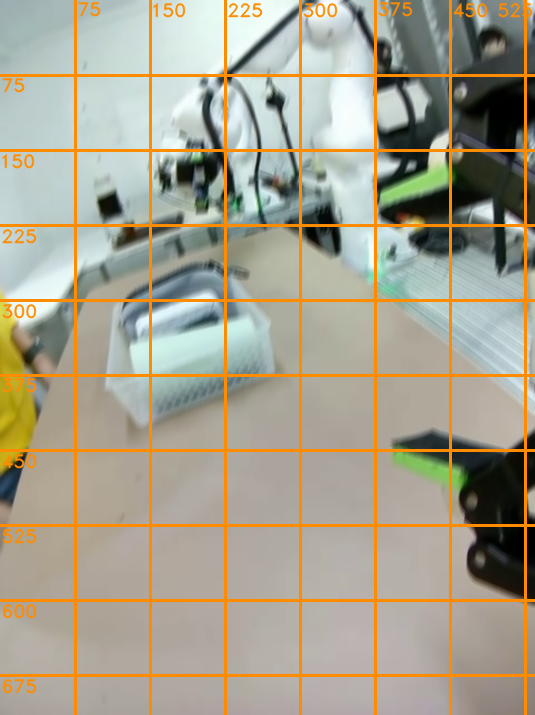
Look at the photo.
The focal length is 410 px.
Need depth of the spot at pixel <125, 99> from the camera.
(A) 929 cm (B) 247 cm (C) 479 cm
(B)
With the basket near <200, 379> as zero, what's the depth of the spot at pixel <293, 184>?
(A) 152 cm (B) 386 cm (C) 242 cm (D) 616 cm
(A)
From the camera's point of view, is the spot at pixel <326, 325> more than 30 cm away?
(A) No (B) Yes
(B)
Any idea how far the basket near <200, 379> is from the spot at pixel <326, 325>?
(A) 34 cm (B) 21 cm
(B)
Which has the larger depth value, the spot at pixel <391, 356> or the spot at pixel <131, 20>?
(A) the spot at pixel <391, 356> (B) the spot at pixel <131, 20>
(B)
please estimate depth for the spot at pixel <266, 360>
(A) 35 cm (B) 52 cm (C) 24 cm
(B)
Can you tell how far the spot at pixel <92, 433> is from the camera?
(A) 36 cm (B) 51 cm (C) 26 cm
(B)
